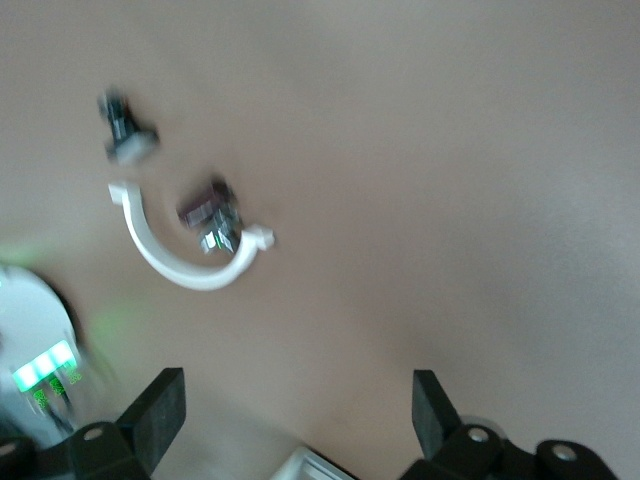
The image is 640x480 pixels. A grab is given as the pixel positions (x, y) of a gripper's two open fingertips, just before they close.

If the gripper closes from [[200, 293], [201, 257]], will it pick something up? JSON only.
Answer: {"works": true}

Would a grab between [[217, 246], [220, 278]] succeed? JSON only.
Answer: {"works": false, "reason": "finger_hits_object"}

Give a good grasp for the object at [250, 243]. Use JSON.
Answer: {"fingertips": [[197, 256], [199, 293]]}

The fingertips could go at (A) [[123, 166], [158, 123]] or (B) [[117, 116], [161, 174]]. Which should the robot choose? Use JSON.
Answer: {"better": "A", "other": "finger_hits_object"}

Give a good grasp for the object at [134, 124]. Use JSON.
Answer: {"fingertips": [[112, 84], [136, 166]]}

